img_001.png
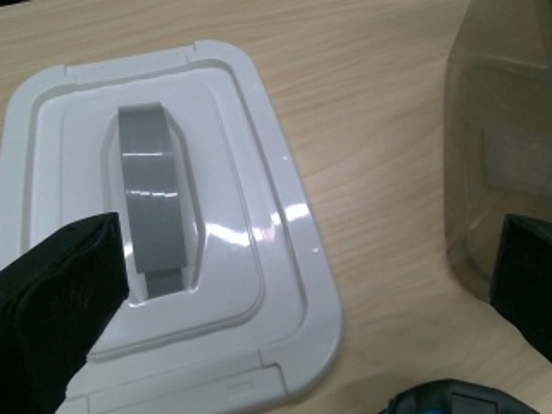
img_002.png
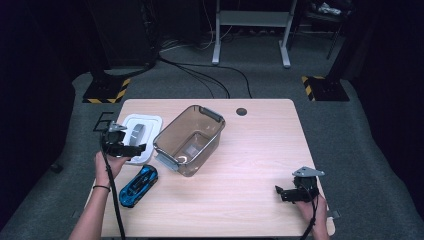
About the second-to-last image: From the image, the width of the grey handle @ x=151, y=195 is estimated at 2.5 centimetres.
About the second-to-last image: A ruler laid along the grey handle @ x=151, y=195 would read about 9.7 centimetres.
